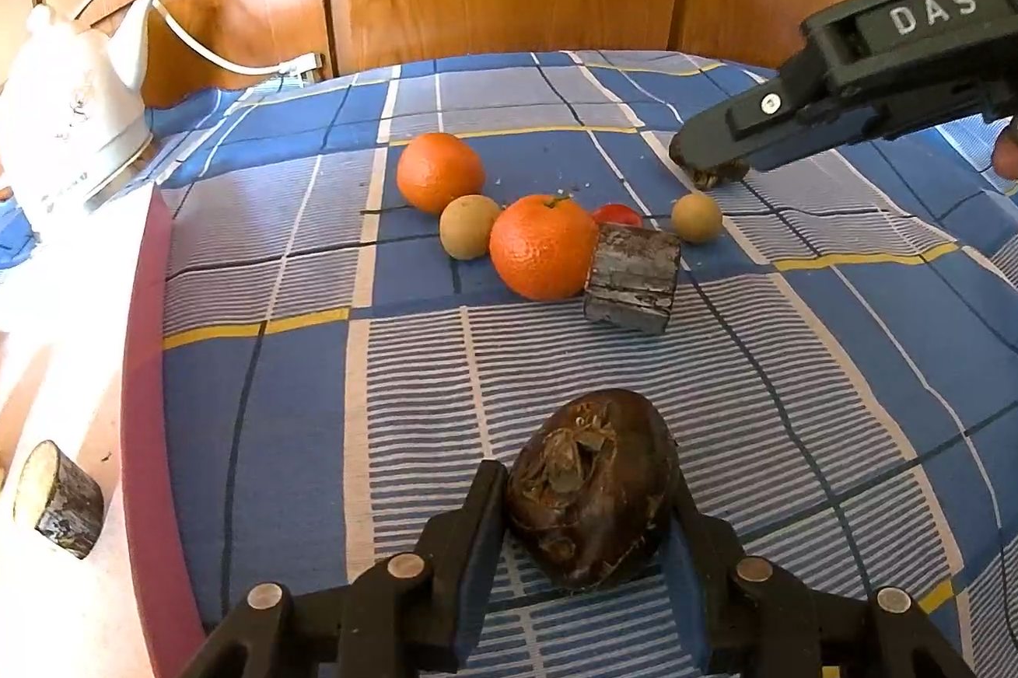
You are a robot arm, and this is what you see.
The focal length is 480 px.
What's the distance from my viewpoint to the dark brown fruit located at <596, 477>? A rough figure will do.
About 4 inches from the camera.
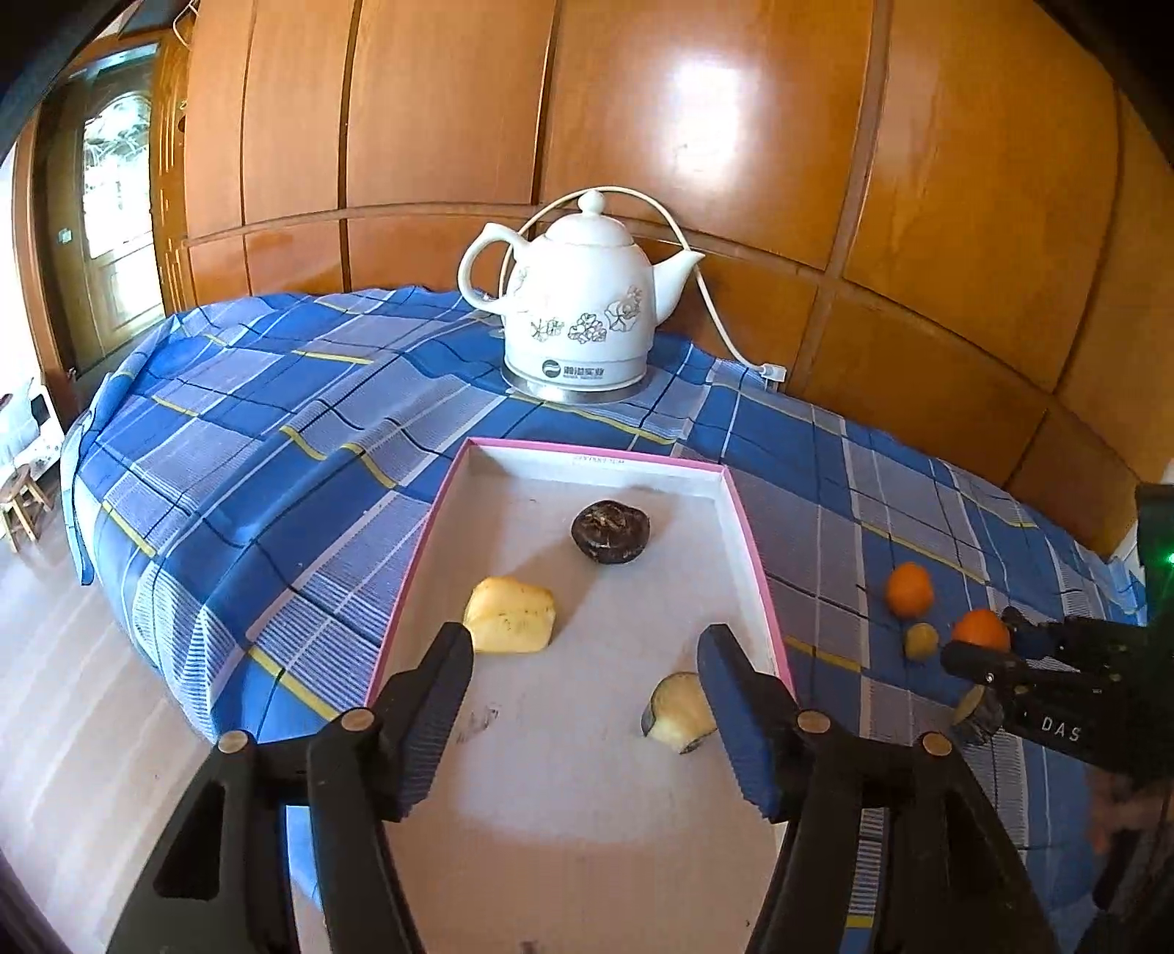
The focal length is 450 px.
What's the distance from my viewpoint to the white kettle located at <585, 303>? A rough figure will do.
About 14 inches from the camera.
